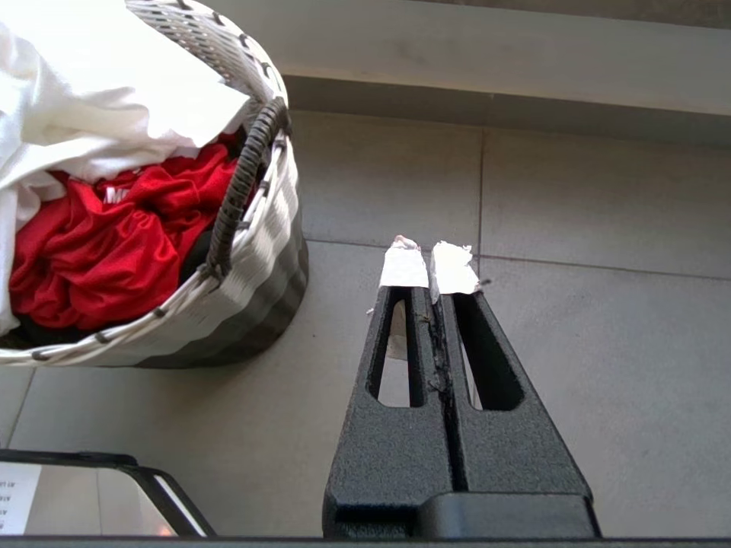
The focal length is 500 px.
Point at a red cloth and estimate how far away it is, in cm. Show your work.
Pixel: (99, 256)
Edges: (112, 179), (139, 317)
Span in pixels = √((139 - 112)² + (317 - 179)²) = 141 px
True span ≈ 10.2 cm
Distance = focal length × true span / span in pixels = 500 × 10.2 / 141 = 36.2 cm
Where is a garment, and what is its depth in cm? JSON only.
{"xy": [59, 88], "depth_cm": 33.1}
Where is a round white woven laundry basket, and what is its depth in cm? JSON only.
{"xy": [208, 317], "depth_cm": 42.2}
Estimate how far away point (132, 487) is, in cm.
39.5
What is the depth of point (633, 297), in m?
0.72
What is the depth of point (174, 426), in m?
0.66
